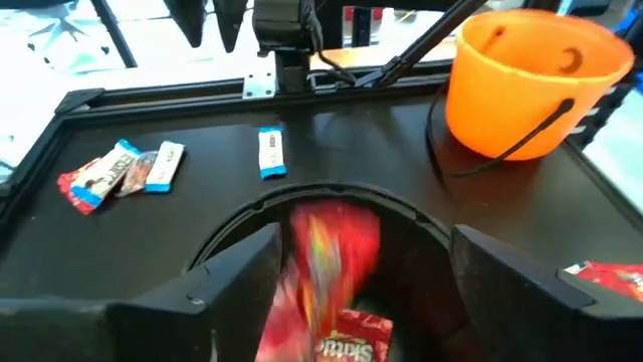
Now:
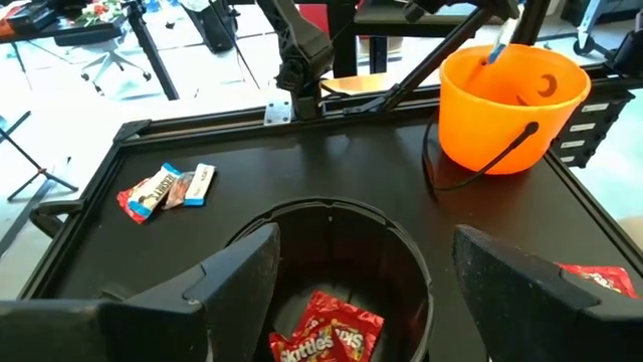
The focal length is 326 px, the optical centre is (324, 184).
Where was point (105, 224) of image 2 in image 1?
[41, 215]
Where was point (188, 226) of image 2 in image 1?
[150, 217]
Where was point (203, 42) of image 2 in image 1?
[169, 15]
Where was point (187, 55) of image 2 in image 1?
[151, 30]
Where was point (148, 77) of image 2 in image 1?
[106, 51]
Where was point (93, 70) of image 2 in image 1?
[41, 39]
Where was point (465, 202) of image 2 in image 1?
[479, 191]
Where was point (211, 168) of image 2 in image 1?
[179, 147]
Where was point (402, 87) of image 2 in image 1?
[403, 60]
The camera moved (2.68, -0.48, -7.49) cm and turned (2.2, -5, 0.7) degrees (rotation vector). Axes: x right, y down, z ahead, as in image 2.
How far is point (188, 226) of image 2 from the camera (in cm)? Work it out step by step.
Same point in image 1: (150, 217)
Lens distortion: small
Corrected for the turn = (150, 217) rotated by (-2.2, 5, -0.7) degrees = (185, 230)
Parallax in y = 230 − 226 = 4 px, too small to triangulate
Depth ≈ 47.3 cm
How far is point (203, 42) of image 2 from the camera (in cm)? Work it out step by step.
Same point in image 1: (169, 15)
Lens distortion: small
Corrected for the turn = (169, 15) rotated by (-2.2, 5, -0.7) degrees = (203, 38)
Parallax in y = 38 − 42 = -4 px, too small to triangulate
Depth ≈ 303.3 cm
